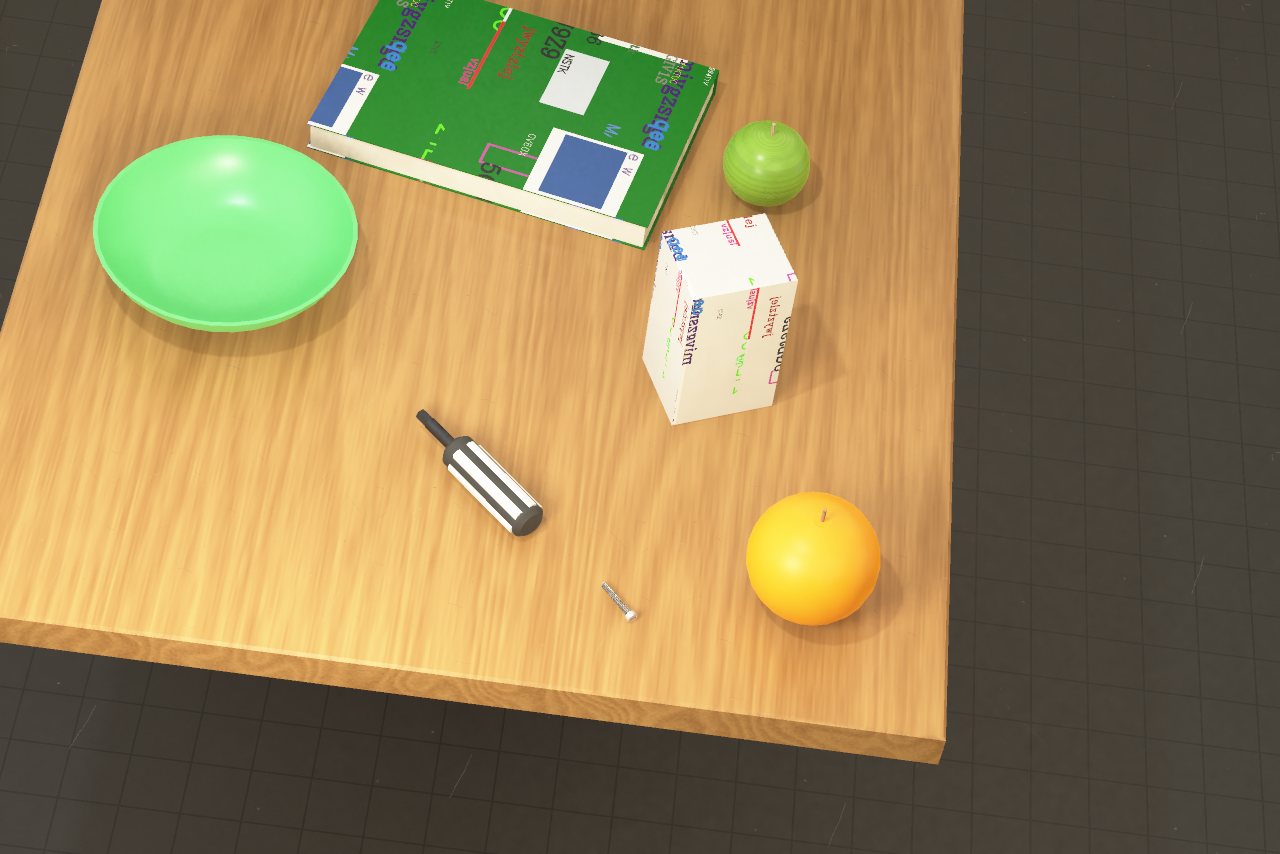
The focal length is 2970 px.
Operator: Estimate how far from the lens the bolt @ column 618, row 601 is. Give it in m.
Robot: 1.83 m
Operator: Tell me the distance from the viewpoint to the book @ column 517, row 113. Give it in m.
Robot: 2.07 m
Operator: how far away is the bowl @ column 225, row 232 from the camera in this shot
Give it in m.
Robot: 2.00 m
